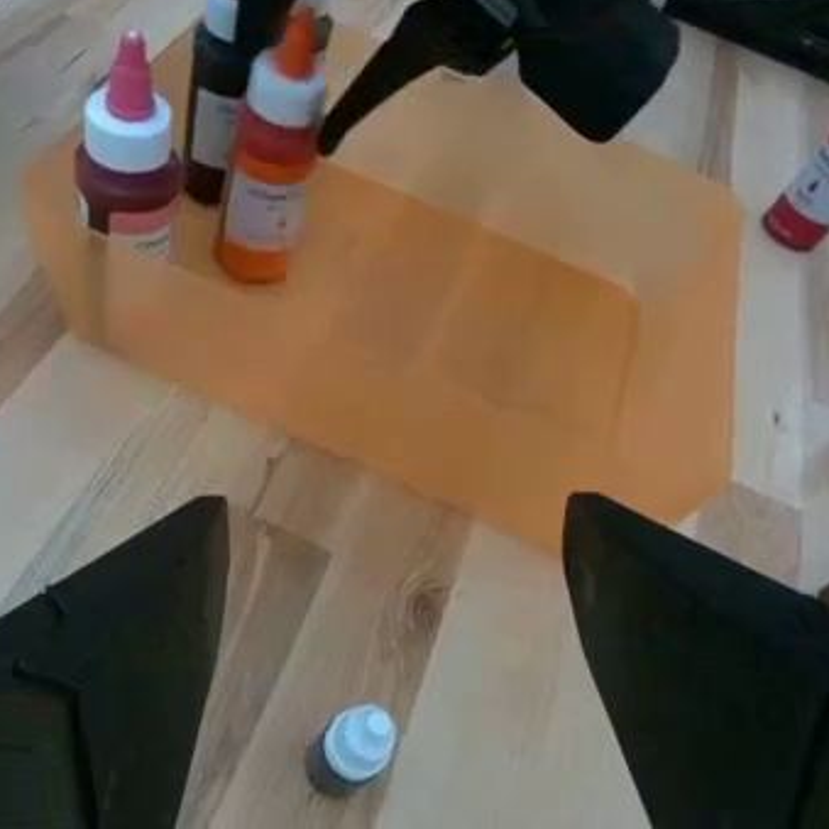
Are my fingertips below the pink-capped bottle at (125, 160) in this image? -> yep
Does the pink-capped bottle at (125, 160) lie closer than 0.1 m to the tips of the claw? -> nope
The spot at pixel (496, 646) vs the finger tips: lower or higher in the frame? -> lower
